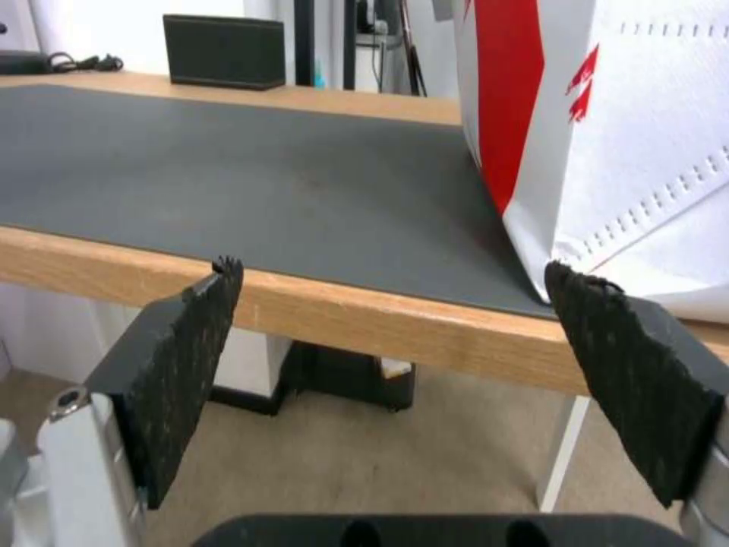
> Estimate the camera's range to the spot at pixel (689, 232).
7.3 inches
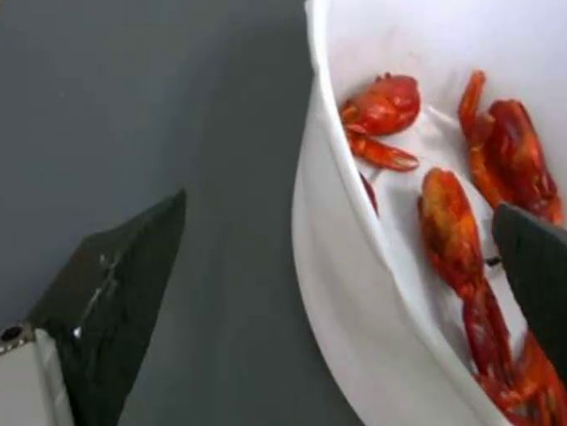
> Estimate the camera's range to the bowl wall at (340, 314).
6.6 inches
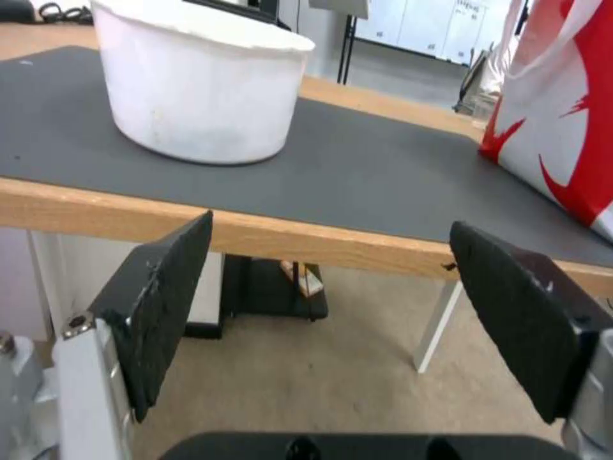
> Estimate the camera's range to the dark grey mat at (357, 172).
15.5 inches
